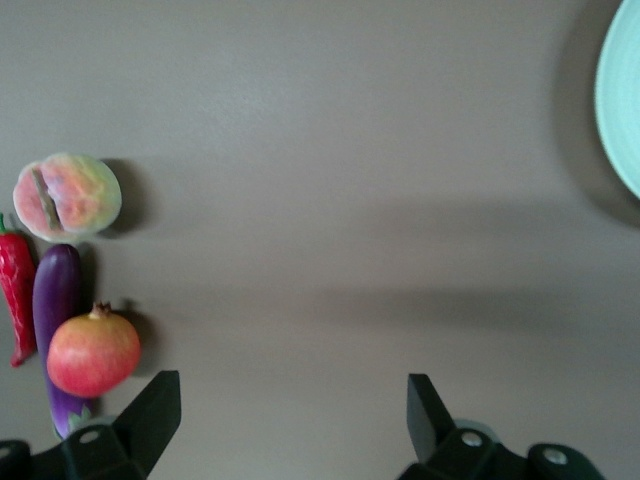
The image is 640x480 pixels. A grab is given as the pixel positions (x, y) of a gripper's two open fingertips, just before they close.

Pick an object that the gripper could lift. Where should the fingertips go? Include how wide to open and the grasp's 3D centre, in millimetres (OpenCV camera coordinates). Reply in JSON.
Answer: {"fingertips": [[63, 145], [89, 247]], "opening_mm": 90, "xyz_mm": [-216, -39, 336]}

